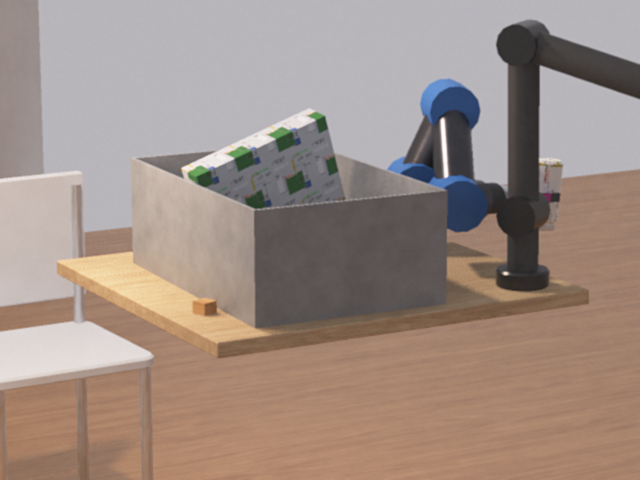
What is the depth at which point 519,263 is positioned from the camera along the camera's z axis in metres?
4.268

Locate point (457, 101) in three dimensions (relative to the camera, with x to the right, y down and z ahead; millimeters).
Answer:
(284, -286, 4533)

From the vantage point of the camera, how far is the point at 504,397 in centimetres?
655.4

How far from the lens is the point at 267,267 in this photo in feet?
13.047

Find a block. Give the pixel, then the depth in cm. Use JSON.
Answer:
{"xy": [204, 306], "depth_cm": 407.8}

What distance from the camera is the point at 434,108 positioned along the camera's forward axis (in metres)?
4.530

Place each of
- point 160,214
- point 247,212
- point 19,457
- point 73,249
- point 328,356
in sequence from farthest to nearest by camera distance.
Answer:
1. point 328,356
2. point 19,457
3. point 73,249
4. point 160,214
5. point 247,212

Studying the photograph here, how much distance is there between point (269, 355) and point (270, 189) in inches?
108.96

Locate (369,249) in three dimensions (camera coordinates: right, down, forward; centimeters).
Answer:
(9.2, 1.8, 406.5)

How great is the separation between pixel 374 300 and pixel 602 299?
147.77 inches

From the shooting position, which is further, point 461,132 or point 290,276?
point 461,132

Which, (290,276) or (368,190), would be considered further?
(368,190)

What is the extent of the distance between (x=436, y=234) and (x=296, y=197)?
35.0 cm

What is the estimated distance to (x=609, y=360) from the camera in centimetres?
695.1

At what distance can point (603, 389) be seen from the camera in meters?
6.632

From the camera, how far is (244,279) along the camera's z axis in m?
4.011

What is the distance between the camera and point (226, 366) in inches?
271.72

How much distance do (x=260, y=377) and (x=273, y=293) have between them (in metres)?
2.806
